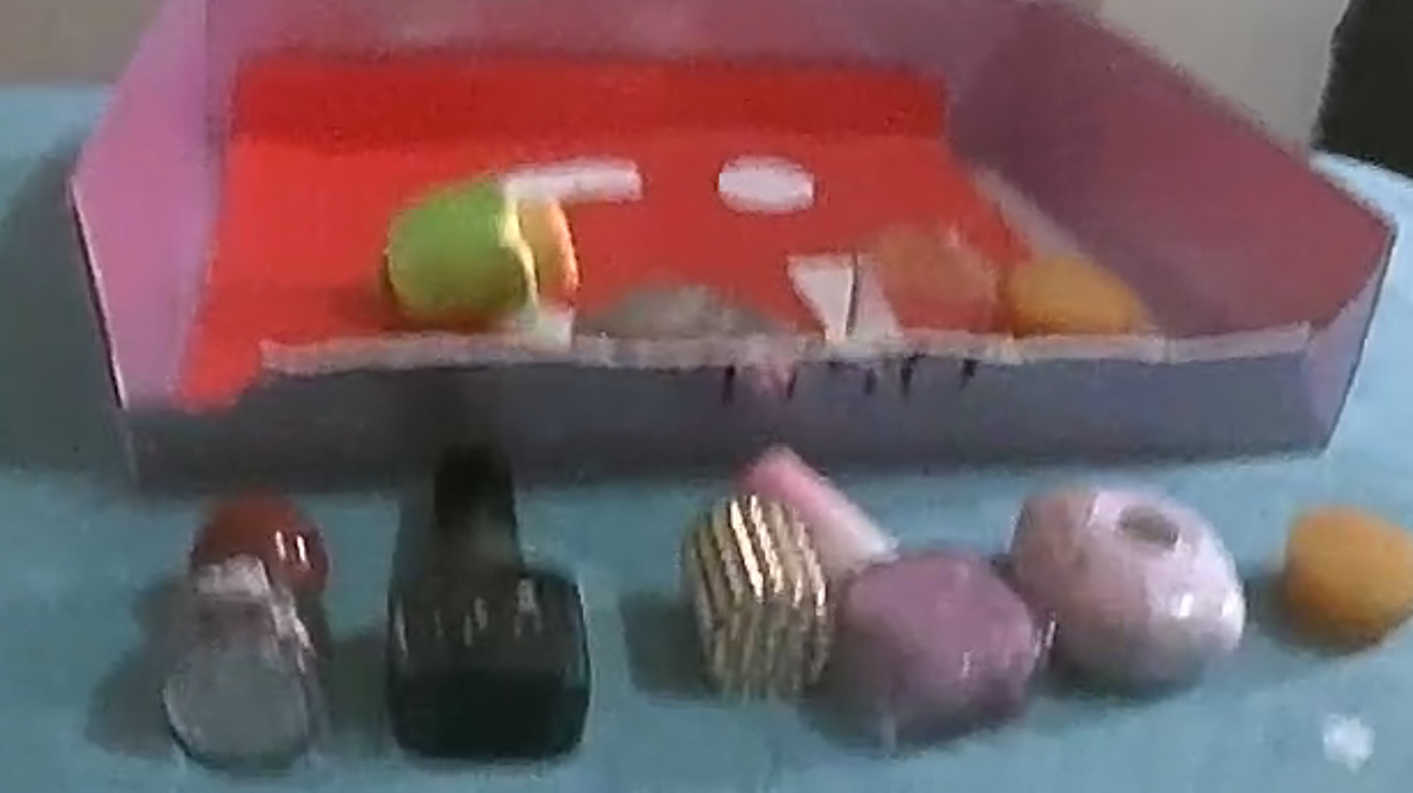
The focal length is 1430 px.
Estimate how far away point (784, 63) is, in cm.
49.7
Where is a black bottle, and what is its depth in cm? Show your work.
Position in the image: (487, 630)
Endpoints: (390, 605), (579, 605)
Size in pixels = 579 - 390 = 189 px
Real size ≈ 3.3 cm
Distance = focal length × real size / size in pixels = 1430 × 3.3 / 189 = 25.0 cm
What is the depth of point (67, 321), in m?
0.363
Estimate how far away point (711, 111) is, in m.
0.492
